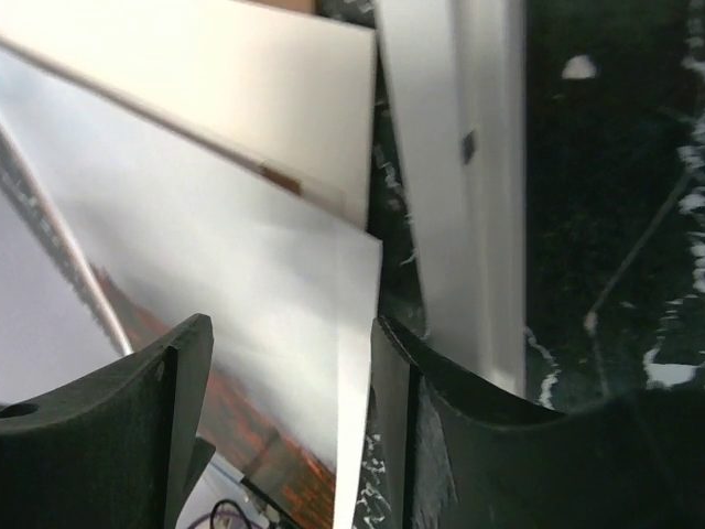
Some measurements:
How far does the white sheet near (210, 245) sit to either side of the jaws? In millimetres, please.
39 millimeters left

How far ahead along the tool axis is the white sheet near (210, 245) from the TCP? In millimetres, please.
70 millimeters

